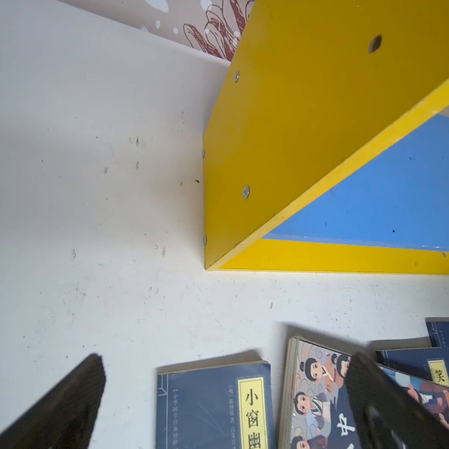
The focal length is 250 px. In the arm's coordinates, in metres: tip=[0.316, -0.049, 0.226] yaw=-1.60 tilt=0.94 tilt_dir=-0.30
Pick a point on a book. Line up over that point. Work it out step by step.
Book: pixel (214, 411)
Going straight down, the gripper lands at: (154, 352)
Gap right in the picture ≈ 0.067 m
Gap up in the picture ≈ -0.053 m
Picture right, in the arm's axes = (cos(yaw), sin(yaw)) = (cos(-1.60), sin(-1.60)) = (-0.029, -1.000)
Picture up, in the arm's axes = (-sin(yaw), cos(yaw)) = (1.000, -0.029)
Move = gap right × picture right + gap up × picture up = 0.067 × (-0.029, -1.000) + (-0.053) × (1.000, -0.029) = (-0.055, -0.065) m
New position = tip + move = (0.316, -0.049) + (-0.055, -0.065) = (0.261, -0.114) m
Length of the move = √((-0.055)² + (-0.065)²) = 0.085 m
Lined up to begin with (within 0.02 m)? 0.085 ≥ 0.02, so no
